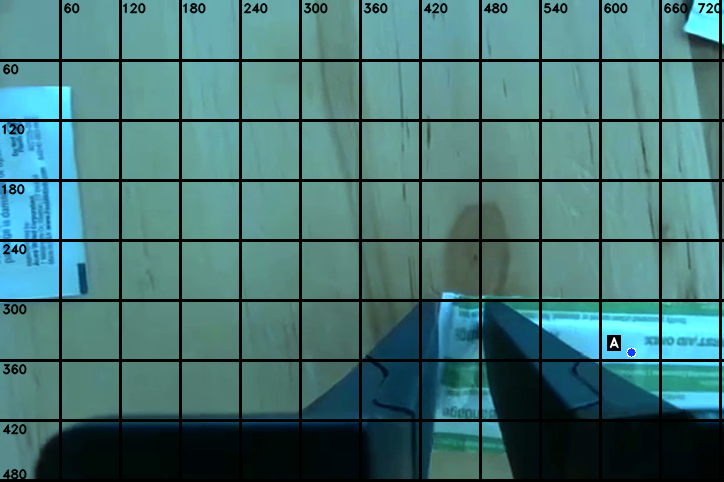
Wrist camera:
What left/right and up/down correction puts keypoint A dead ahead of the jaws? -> 1.7in to the right, then 0.4in down
